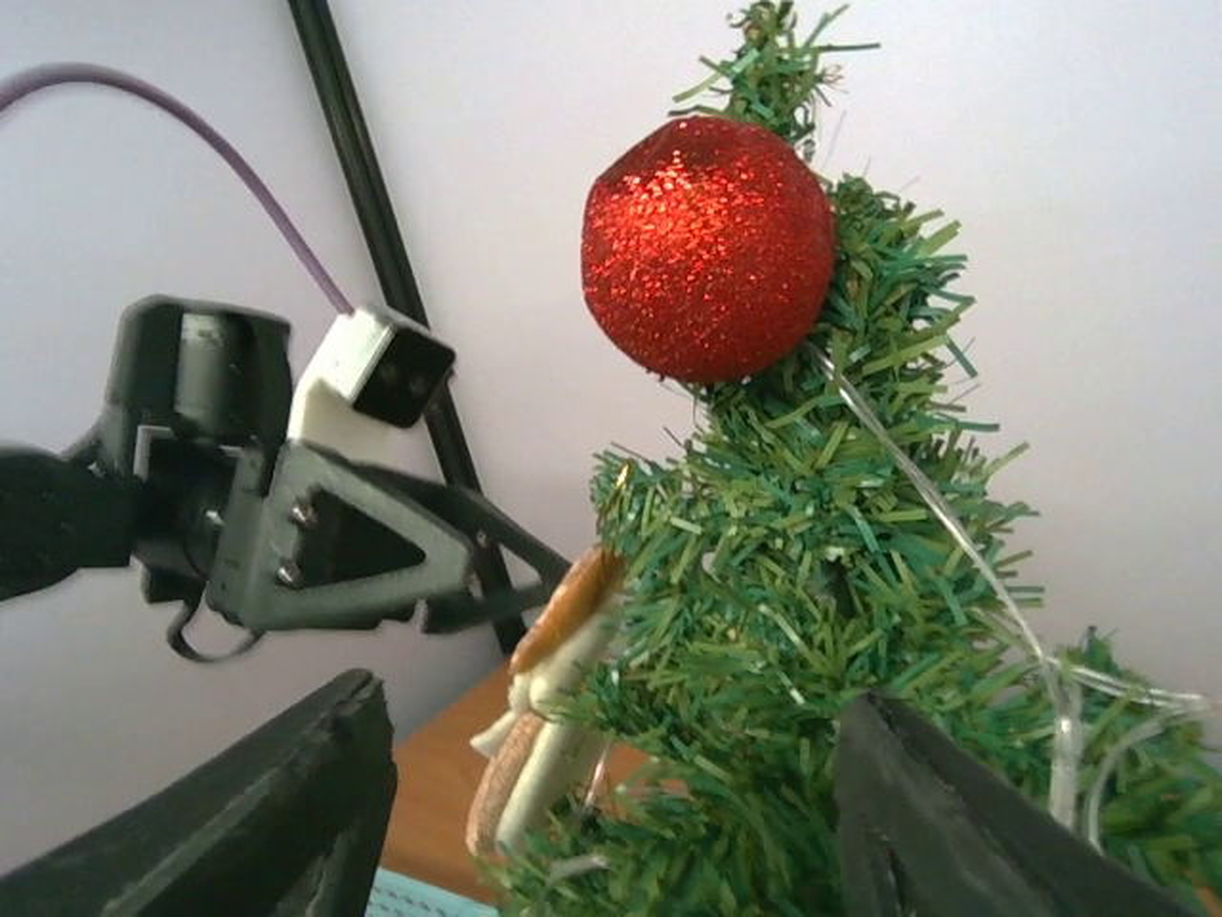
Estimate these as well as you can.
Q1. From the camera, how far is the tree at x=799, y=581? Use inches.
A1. Roughly 7.0 in from the viewpoint.

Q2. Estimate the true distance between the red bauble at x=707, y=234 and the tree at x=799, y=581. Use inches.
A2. ~3.6 in

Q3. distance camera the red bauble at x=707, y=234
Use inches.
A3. Estimated at 4.9 in.

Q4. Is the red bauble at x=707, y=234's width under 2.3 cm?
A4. No.

